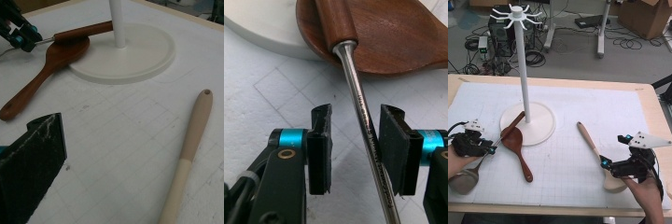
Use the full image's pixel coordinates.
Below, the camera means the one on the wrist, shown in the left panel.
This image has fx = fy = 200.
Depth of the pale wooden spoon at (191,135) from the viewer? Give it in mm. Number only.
220
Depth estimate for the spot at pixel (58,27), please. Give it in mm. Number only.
513
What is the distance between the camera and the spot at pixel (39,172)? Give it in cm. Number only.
7.5
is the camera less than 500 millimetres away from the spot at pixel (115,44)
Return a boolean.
true
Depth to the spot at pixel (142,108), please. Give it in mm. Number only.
282
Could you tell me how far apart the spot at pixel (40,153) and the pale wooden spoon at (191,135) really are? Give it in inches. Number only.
7.3
